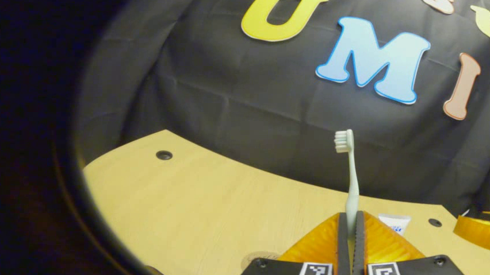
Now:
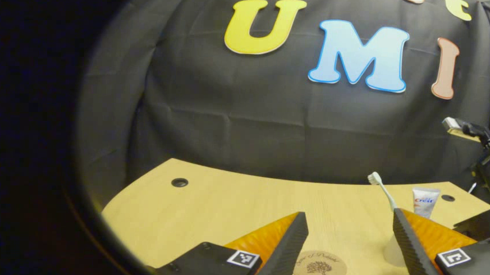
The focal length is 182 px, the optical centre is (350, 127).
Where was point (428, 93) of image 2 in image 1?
[439, 110]
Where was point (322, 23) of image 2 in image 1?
[341, 19]
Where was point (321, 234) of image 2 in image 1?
[285, 232]
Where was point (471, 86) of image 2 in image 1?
[486, 110]
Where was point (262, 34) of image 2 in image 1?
[279, 22]
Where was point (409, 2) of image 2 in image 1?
[437, 11]
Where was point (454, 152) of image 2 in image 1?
[453, 176]
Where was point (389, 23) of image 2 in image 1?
[412, 29]
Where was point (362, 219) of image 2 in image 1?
hidden
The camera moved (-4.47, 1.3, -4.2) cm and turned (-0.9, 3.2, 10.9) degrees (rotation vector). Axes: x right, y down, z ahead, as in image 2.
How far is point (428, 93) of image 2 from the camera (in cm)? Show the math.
Same point in image 1: (439, 110)
Lens distortion: too large to triangulate
Depth ~ 79.7 cm
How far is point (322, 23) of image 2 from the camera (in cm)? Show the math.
Same point in image 1: (341, 19)
Lens distortion: too large to triangulate
Depth ~ 65.9 cm
